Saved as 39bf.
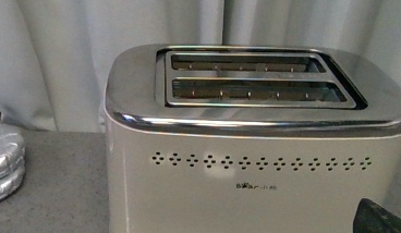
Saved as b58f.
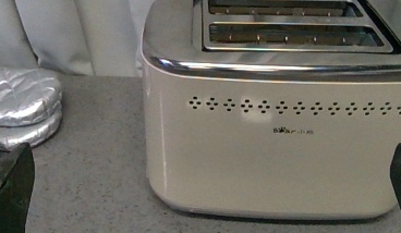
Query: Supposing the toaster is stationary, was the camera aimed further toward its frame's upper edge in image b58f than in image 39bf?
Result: No
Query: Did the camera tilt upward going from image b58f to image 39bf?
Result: Yes
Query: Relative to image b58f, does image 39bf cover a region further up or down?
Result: Up
